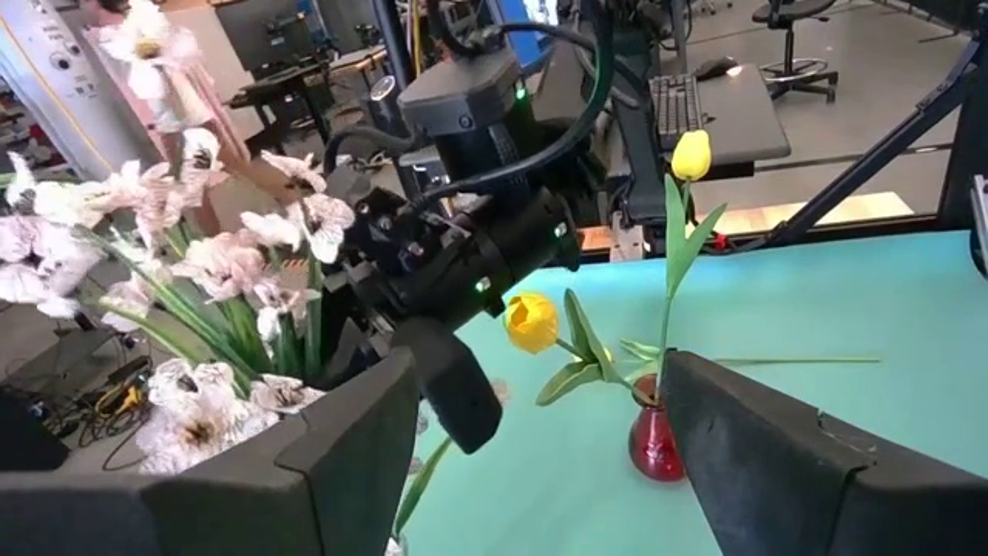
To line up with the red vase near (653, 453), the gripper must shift right.
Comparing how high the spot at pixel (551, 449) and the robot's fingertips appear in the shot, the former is lower.
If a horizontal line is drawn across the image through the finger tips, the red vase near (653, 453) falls below it.
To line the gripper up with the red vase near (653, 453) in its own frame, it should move 14 cm right and 26 cm down.
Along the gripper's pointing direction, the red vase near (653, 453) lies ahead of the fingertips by 29 cm.
